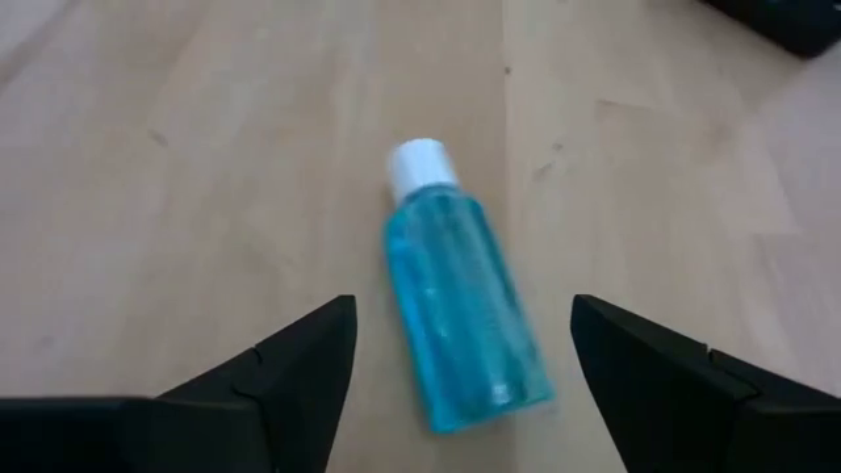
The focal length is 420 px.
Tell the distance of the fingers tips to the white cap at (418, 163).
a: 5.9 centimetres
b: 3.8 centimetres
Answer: a
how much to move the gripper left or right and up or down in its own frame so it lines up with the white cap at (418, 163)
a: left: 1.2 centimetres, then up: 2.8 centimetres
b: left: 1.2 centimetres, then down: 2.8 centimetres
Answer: a
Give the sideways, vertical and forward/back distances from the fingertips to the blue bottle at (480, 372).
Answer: right: 0.5 centimetres, then down: 2.0 centimetres, then back: 0.0 centimetres
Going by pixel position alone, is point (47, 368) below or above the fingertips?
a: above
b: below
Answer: b
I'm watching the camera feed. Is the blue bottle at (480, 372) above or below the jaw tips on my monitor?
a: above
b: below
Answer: b
